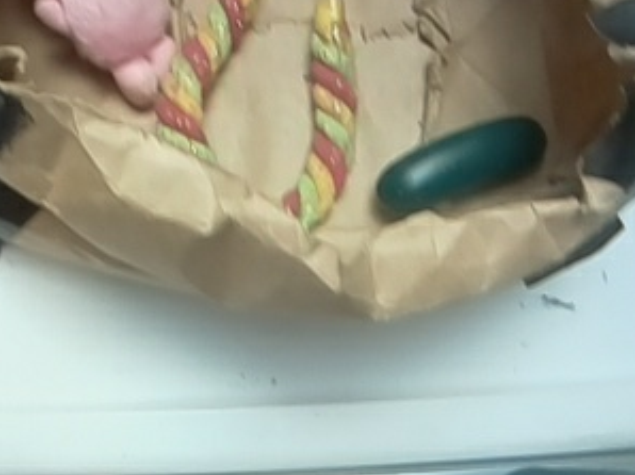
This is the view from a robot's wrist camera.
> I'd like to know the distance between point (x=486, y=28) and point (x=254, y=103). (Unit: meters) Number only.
0.103
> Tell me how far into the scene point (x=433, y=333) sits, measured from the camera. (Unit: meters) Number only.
0.299
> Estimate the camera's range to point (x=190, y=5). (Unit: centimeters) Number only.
30.2
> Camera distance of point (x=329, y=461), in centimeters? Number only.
28.5
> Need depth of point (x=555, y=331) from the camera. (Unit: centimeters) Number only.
30.8
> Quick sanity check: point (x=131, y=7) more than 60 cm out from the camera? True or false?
False
